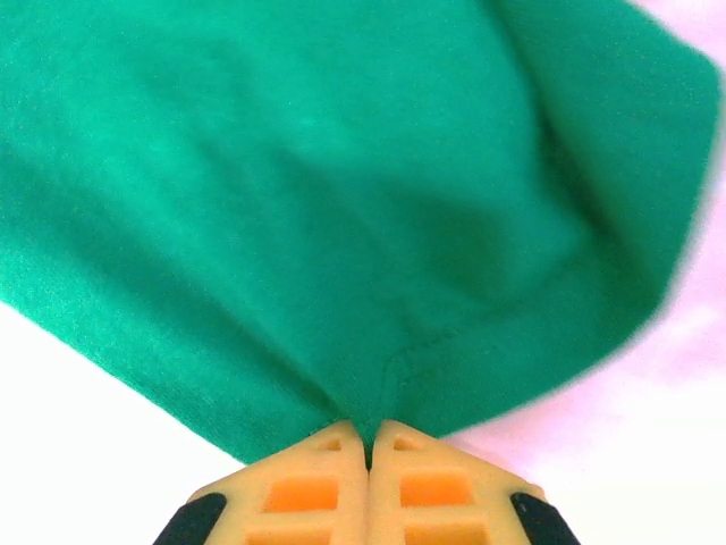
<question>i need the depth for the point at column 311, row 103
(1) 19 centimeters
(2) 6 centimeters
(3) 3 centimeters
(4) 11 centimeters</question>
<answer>4</answer>
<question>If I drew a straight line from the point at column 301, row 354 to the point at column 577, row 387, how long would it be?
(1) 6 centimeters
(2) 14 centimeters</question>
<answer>1</answer>
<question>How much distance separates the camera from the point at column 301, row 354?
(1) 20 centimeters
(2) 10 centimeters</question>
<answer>2</answer>
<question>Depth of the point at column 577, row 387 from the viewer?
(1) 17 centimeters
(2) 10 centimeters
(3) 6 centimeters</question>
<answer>2</answer>
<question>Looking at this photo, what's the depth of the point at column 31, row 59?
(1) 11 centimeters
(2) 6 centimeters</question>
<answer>1</answer>
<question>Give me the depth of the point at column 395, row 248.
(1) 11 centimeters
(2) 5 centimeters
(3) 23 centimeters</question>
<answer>1</answer>
